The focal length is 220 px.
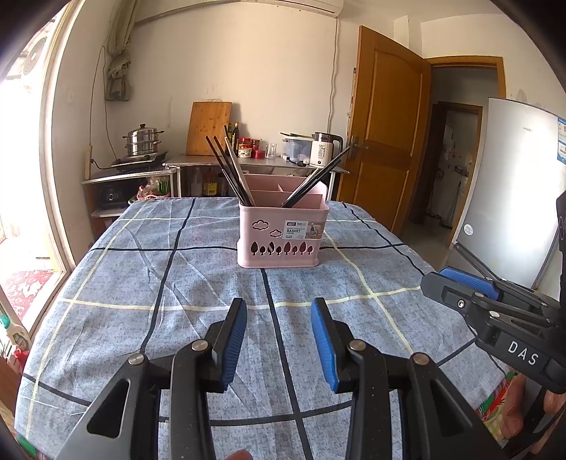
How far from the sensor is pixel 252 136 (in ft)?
5.099

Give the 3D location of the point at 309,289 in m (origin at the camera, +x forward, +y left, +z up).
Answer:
(0.337, -0.045, -0.066)

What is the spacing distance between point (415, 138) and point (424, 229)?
5.948 ft

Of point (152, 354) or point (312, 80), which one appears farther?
point (312, 80)

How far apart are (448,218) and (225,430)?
4.377 meters

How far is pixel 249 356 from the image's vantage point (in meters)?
0.222

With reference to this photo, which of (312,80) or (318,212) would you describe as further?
(312,80)

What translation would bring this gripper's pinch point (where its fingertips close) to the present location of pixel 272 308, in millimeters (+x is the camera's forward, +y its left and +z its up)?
(161, 11, -49)

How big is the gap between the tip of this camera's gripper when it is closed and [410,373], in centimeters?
8.7

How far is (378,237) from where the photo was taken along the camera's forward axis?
0.526 metres

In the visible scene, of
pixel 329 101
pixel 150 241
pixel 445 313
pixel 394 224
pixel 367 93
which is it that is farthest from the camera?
pixel 394 224

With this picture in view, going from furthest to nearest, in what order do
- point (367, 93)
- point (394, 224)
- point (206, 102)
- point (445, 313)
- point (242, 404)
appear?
1. point (394, 224)
2. point (206, 102)
3. point (367, 93)
4. point (445, 313)
5. point (242, 404)

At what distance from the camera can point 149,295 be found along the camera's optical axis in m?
0.275

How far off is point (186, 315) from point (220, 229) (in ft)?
0.820

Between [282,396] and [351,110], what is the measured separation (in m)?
1.655

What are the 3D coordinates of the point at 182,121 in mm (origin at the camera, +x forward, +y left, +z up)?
(1366, 773, 992)

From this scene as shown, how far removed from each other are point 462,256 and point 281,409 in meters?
1.061

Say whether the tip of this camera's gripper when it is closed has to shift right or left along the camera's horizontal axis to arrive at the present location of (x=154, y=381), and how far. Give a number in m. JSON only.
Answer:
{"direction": "left", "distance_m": 0.048}

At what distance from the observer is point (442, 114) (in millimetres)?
2076

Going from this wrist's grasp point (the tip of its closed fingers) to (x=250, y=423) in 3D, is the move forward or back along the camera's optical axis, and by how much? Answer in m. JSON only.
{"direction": "forward", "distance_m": 0.022}

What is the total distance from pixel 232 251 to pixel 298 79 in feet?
5.531

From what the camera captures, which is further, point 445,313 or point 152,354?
point 445,313

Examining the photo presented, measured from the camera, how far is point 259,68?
1.269 m

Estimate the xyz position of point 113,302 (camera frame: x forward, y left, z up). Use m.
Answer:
(0.246, 0.249, -0.081)

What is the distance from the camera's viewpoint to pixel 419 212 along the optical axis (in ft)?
9.309

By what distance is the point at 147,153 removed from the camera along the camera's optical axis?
3.794 feet

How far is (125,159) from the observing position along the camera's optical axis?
1077mm
